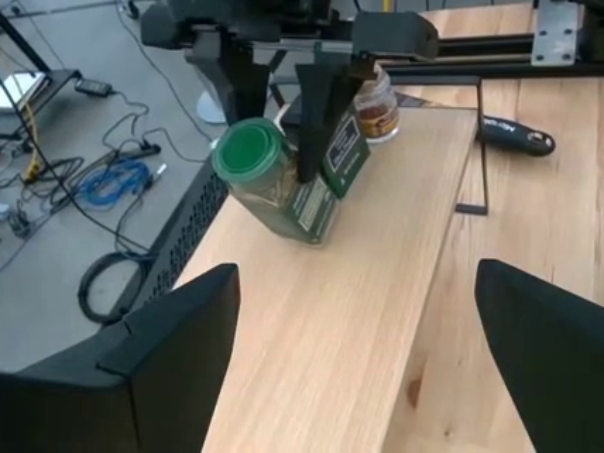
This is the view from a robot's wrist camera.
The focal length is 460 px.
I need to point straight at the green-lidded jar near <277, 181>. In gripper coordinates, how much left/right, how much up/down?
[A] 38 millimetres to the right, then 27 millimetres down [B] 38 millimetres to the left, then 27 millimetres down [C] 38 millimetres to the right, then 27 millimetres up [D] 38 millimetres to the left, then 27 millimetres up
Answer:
B
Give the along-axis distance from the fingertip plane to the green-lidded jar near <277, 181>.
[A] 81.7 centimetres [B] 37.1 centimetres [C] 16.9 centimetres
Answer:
C
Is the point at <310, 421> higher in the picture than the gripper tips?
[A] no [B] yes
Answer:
A
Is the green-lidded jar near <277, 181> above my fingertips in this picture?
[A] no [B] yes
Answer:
B
